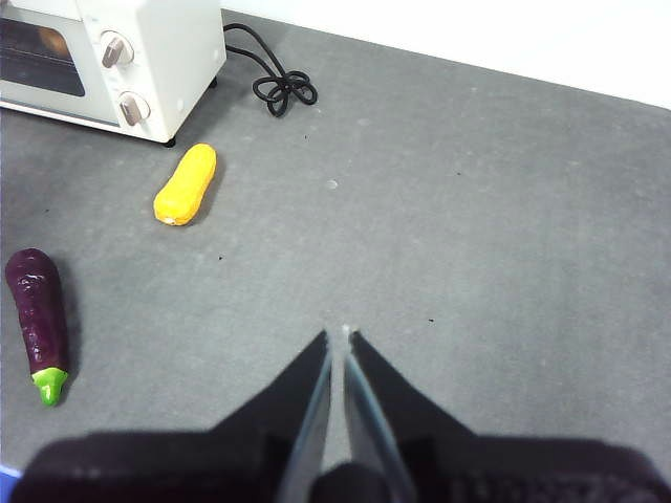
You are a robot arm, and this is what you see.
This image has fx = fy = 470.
Q1. After rotating the image 180 degrees, does the eggplant located at x=31, y=272 appear to the left of the yellow corn cob located at x=178, y=199?
A1. No.

Q2. To get the eggplant located at x=31, y=272 out of the picture by the longest sideways route, do I slide it left or right?
A2. Right.

